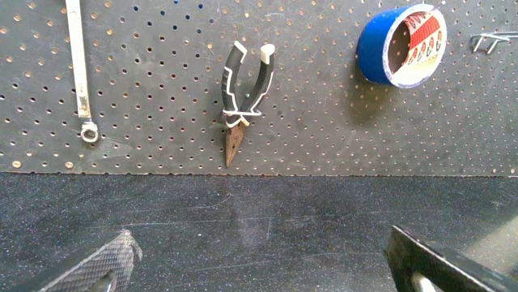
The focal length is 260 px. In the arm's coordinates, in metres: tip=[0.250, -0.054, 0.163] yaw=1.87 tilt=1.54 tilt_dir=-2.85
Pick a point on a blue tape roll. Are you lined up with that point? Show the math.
Blue tape roll: pixel (402, 45)
Spot straight below the gripper: below the image
Offset right in the image: about 0.170 m
Offset up in the image: about 0.309 m
Image right, in the arm's axes = (cos(yaw), sin(yaw)) = (cos(1.87), sin(1.87)) = (-0.295, 0.956)
Image up, in the arm's axes = (-sin(yaw), cos(yaw)) = (-0.956, -0.295)
Move = offset right * image right + offset up * image up = 0.170 * (-0.295, 0.956) + 0.309 * (-0.956, -0.295) = (-0.346, 0.071) m
Target = tip + move = (0.250, -0.054) + (-0.346, 0.071) = (-0.096, 0.017) m
Length of the move = sqrt((-0.346)^2 + 0.071^2) = 0.353 m
Lined up (within 0.02 m)? 0.353 >= 0.02, so no
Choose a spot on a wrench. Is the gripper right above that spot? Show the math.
Wrench: pixel (77, 68)
Spot straight below the gripper: below the image
Offset right in the image: about -0.197 m
Offset up in the image: about 0.201 m
Image right, in the arm's axes = (cos(yaw), sin(yaw)) = (cos(1.87), sin(1.87)) = (-0.295, 0.956)
Image up, in the arm's axes = (-sin(yaw), cos(yaw)) = (-0.956, -0.295)
Move = offset right * image right + offset up * image up = -0.197 * (-0.295, 0.956) + 0.201 * (-0.956, -0.295) = (-0.134, -0.248) m
Target = tip + move = (0.250, -0.054) + (-0.134, -0.248) = (0.116, -0.302) m
Length of the move = sqrt((-0.134)^2 + (-0.248)^2) = 0.282 m
Lined up (within 0.02 m)? 0.282 >= 0.02, so no
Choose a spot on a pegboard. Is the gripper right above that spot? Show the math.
Pegboard: pixel (163, 122)
Spot straight below the gripper: below the image
Offset right in the image: about -0.113 m
Offset up in the image: about 0.224 m
Image right, in the arm's axes = (cos(yaw), sin(yaw)) = (cos(1.87), sin(1.87)) = (-0.295, 0.956)
Image up, in the arm's axes = (-sin(yaw), cos(yaw)) = (-0.956, -0.295)
Move = offset right * image right + offset up * image up = -0.113 * (-0.295, 0.956) + 0.224 * (-0.956, -0.295) = (-0.181, -0.174) m
Target = tip + move = (0.250, -0.054) + (-0.181, -0.174) = (0.069, -0.228) m
Length of the move = sqrt((-0.181)^2 + (-0.174)^2) = 0.251 m
Lined up (within 0.02 m)? 0.251 >= 0.02, so no
